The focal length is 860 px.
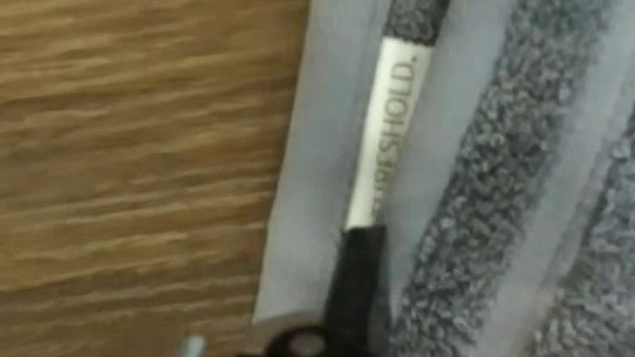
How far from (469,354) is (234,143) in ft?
0.22

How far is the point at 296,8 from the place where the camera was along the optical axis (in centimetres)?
17.9

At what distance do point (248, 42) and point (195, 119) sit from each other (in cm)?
2.0

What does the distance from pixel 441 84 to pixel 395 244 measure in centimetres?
3.4

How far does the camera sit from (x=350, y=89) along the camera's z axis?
178 millimetres

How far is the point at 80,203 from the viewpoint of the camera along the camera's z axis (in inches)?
7.64

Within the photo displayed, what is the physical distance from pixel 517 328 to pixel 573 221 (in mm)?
26

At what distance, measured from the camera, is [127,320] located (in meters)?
0.20

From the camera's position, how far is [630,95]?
0.540 ft

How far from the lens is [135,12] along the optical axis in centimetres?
18.4

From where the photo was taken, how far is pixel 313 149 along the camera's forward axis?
0.18m

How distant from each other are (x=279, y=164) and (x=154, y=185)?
0.088 ft

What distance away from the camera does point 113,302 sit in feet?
0.65

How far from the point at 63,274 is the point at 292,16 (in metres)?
0.07

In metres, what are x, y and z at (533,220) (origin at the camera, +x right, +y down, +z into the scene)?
(0.045, 0.009, 0.174)

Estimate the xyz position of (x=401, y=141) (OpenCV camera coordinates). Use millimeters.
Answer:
(17, -8, 177)

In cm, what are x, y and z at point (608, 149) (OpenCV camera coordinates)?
(5.9, -0.6, 16.8)

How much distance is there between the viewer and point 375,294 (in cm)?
13.2
